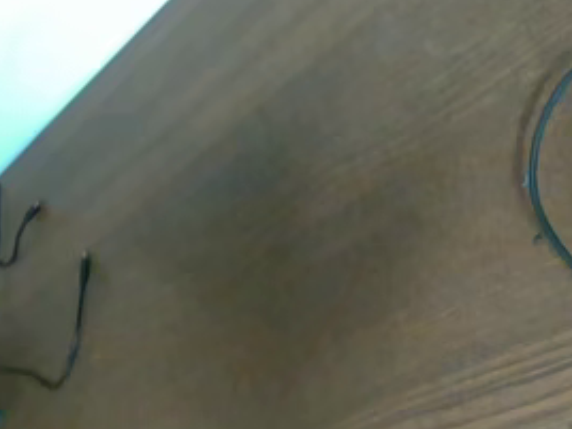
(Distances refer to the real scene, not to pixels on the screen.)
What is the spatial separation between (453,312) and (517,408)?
0.06 metres

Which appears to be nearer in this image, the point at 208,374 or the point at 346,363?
the point at 346,363

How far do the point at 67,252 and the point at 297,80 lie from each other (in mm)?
299

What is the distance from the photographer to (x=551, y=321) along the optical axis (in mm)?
340

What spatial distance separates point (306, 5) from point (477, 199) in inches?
7.85

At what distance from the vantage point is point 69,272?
2.148ft

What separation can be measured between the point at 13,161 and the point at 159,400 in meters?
0.34

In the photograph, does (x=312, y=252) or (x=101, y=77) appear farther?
(x=101, y=77)

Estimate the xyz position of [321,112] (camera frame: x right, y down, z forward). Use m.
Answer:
(0.025, -0.068, 0.469)

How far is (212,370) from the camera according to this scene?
50.8 centimetres

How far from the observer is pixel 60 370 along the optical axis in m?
0.65

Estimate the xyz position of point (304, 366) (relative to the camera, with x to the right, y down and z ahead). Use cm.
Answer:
(1.3, 9.9, 44.9)

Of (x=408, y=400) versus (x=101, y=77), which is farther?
(x=101, y=77)

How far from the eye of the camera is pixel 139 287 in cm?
57.9

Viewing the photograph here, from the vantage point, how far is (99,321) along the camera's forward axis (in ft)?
2.01

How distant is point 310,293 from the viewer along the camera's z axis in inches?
17.86

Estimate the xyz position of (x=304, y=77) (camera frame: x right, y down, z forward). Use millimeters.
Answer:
(14, -94, 484)

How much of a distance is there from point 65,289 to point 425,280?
1.262 feet

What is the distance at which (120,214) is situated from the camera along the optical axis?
0.61m

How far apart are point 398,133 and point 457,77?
4.9cm

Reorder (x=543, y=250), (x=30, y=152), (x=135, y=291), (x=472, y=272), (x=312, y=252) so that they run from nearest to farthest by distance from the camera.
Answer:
(x=543, y=250) < (x=472, y=272) < (x=312, y=252) < (x=135, y=291) < (x=30, y=152)

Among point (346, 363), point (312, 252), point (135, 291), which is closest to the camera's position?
point (346, 363)

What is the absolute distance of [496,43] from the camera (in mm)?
385
